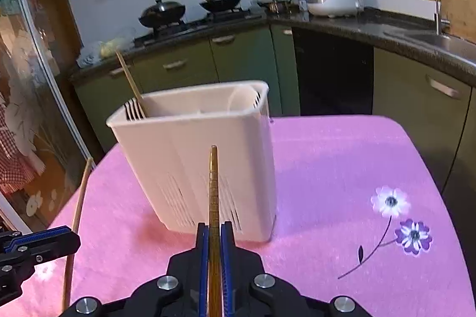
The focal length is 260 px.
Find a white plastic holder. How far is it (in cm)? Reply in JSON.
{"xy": [166, 148], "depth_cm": 21.5}
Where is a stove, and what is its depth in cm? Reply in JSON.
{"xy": [180, 28], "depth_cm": 149.0}
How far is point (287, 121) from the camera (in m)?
0.457
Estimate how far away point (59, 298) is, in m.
0.257
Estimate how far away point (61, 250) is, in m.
0.161
